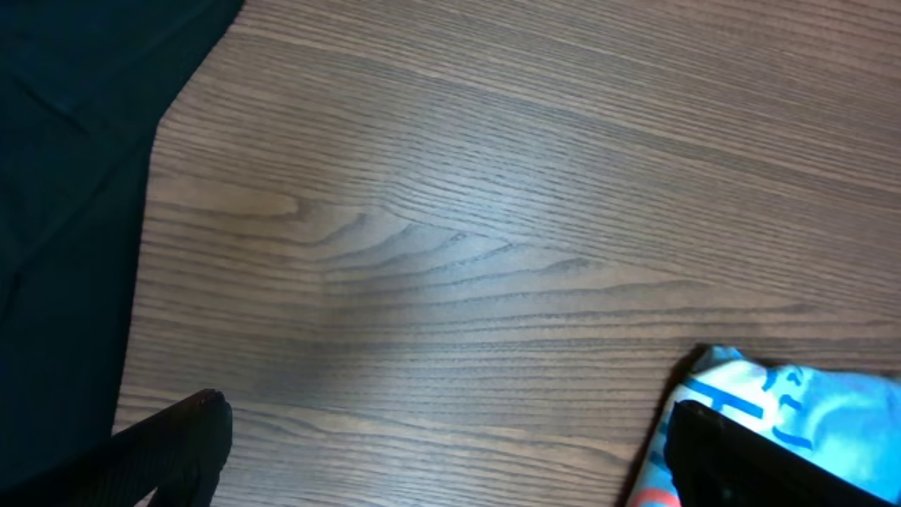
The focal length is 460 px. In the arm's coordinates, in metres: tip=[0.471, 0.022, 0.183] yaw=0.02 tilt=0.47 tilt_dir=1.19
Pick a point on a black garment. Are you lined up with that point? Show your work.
Black garment: at (102, 57)
Spot straight below the gripper: (391, 300)
Gap right in the picture ~ -0.153 m
Gap up in the picture ~ 0.132 m
Picture right, in the arm's axes = (cos(yaw), sin(yaw)) = (cos(0.02), sin(0.02)) = (1.000, 0.020)
Picture up, in the arm's axes = (-sin(yaw), cos(yaw)) = (-0.020, 1.000)
Move = gap right * picture right + gap up * picture up = -0.153 * (1.000, 0.020) + 0.132 * (-0.020, 1.000) = (-0.156, 0.129) m
Goal = tip + move = (0.471, 0.022) + (-0.156, 0.129) = (0.315, 0.151) m
Distance to move = sqrt((-0.156)**2 + 0.129**2) = 0.202 m
Lined up (within 0.02 m)? 0.202 >= 0.02, so no
